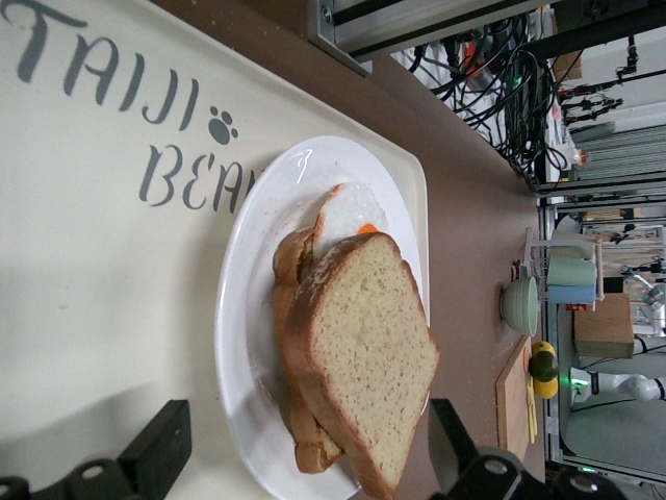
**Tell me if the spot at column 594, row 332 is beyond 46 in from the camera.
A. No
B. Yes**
B. Yes

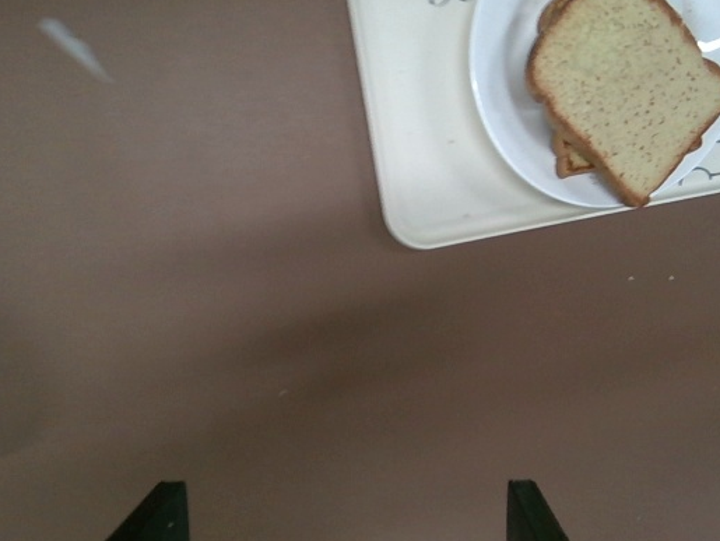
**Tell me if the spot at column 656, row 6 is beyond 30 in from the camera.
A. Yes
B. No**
B. No

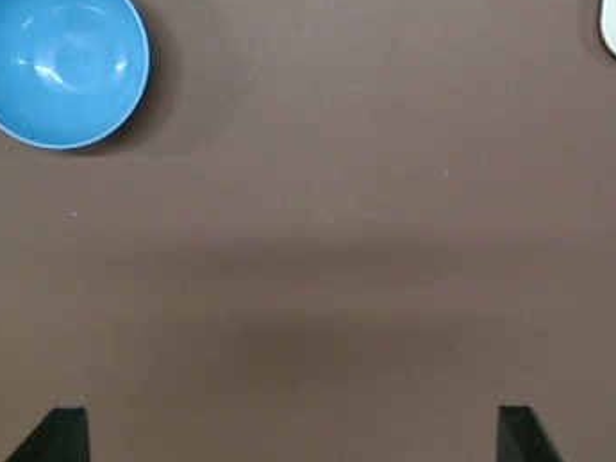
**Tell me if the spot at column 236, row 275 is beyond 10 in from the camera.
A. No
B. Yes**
B. Yes

